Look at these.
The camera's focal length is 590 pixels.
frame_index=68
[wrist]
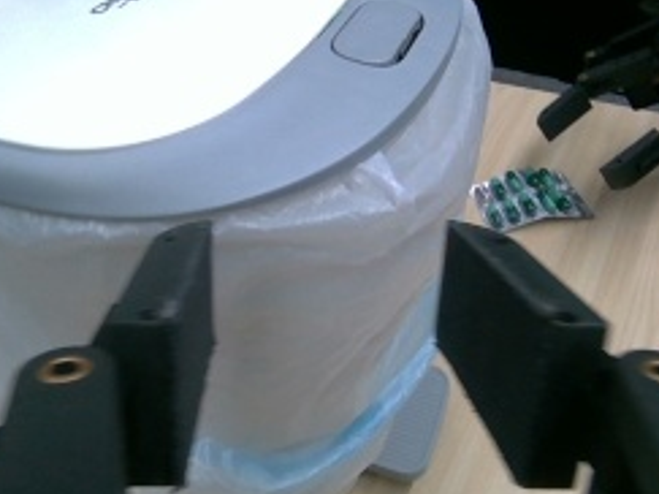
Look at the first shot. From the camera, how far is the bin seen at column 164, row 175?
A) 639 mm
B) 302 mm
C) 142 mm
C

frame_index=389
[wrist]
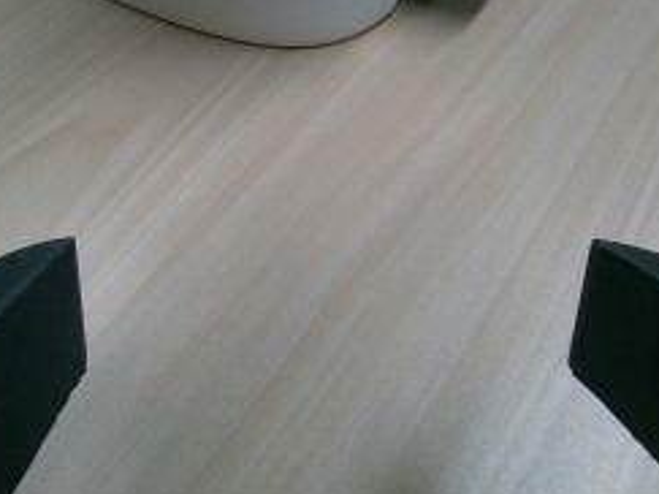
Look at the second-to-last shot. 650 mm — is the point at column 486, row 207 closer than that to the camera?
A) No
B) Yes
B

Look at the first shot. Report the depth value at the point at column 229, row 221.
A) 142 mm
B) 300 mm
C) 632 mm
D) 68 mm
A

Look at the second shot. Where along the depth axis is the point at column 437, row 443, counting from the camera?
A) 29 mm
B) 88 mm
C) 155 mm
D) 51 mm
C

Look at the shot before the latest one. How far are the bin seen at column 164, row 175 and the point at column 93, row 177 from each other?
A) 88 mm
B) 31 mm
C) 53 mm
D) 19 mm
D

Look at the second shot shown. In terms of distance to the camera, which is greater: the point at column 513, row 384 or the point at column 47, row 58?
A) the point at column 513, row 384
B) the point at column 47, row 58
B

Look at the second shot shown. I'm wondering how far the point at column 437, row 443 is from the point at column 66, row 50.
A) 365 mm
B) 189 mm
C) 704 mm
B

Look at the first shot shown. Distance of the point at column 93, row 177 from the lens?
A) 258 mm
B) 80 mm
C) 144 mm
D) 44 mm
C

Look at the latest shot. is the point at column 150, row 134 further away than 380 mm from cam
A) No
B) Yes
A

